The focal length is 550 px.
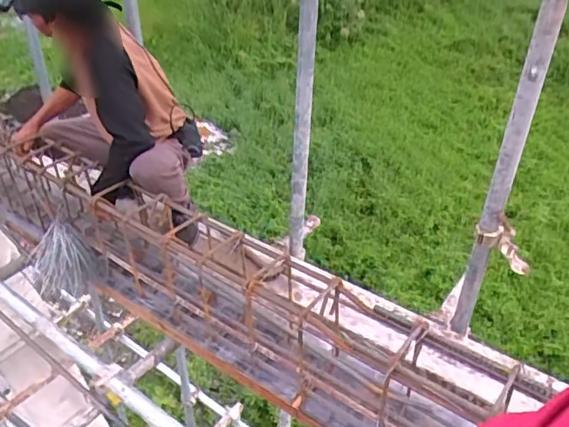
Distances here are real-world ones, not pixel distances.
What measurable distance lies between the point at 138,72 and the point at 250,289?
64.5 centimetres

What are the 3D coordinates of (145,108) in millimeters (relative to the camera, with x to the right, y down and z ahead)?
(-365, -274, 1447)

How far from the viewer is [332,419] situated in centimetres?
121.1

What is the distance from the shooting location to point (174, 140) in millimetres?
1543

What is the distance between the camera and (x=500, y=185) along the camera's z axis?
1159mm

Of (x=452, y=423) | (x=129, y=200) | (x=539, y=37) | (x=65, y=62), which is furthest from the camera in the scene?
(x=129, y=200)

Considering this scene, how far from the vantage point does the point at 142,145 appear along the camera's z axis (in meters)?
1.334

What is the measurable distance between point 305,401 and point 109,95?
2.886 ft

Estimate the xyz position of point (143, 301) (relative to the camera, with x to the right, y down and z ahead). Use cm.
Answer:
(-37.2, 23.3, 144.6)

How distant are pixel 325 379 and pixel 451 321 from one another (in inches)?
15.79

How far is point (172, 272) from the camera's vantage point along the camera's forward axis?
145.2cm

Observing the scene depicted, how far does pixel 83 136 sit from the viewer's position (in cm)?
157.7

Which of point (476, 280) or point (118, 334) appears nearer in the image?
point (476, 280)

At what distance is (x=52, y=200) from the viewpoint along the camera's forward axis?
1582mm

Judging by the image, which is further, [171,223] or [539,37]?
[171,223]

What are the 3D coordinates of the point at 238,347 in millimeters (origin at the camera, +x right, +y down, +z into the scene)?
(-112, 327, 1333)

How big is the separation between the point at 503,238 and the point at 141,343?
187.9 cm

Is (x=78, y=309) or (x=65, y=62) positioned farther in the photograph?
(x=78, y=309)

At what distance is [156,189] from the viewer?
136.6 cm

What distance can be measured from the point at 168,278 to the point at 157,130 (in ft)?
1.314

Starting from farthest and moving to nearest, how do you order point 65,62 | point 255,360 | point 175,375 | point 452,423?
point 175,375
point 65,62
point 255,360
point 452,423

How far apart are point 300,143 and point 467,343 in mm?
651

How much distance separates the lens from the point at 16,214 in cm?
167.7
